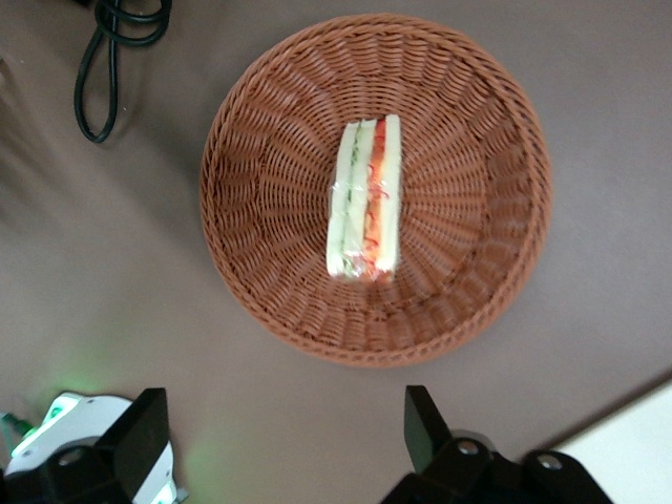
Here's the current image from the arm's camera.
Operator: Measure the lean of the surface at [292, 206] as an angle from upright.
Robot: About 89 degrees
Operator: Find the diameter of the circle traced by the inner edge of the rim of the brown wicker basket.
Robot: About 27.2 cm
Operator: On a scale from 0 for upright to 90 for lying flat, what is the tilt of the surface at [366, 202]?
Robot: About 48 degrees
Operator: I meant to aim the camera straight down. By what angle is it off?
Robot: About 15 degrees
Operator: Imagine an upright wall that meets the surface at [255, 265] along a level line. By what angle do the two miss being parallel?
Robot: About 33 degrees
